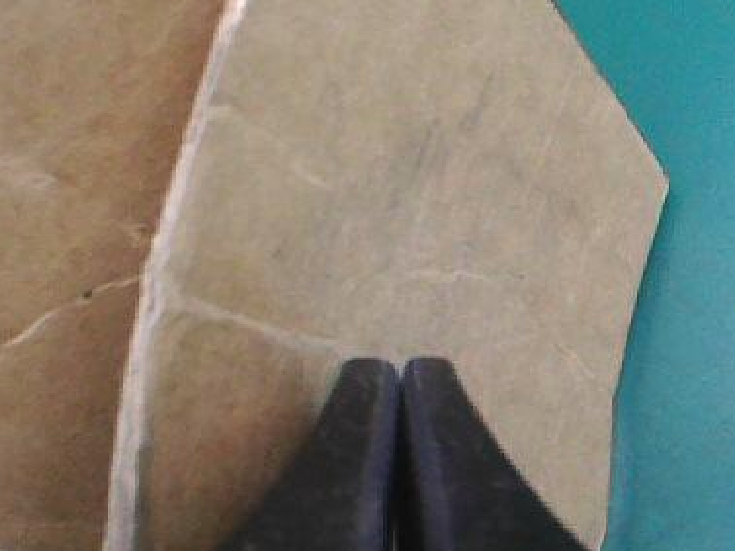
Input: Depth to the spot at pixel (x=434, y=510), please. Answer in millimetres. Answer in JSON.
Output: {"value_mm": 87}
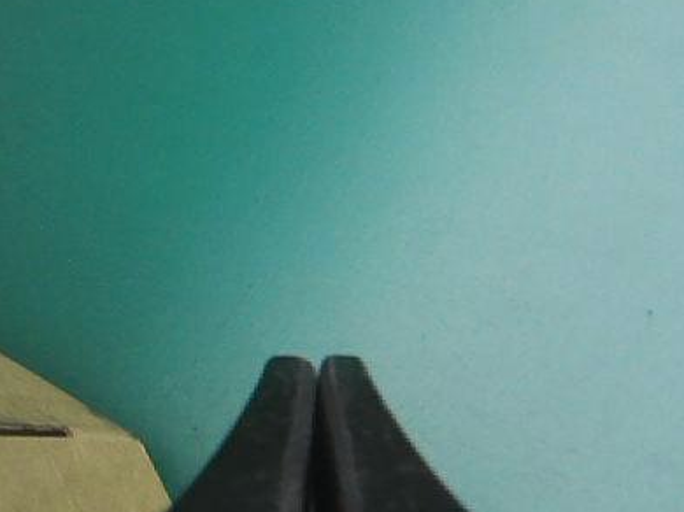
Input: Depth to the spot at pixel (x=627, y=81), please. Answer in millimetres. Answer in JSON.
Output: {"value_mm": 408}
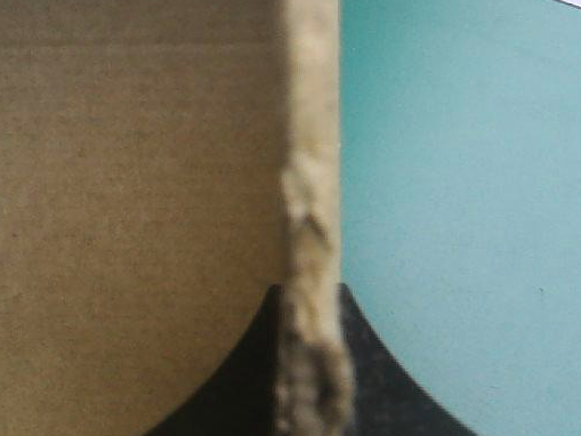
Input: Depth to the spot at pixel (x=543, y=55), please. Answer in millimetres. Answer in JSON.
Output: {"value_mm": 407}
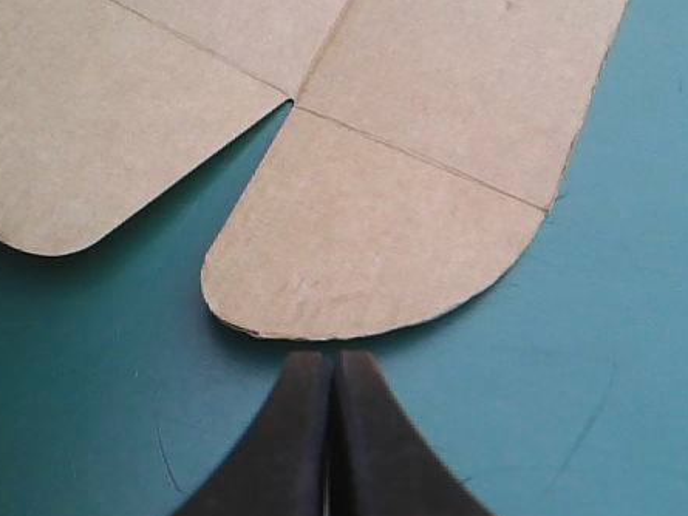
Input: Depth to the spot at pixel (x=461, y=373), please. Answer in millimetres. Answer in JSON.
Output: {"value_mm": 227}
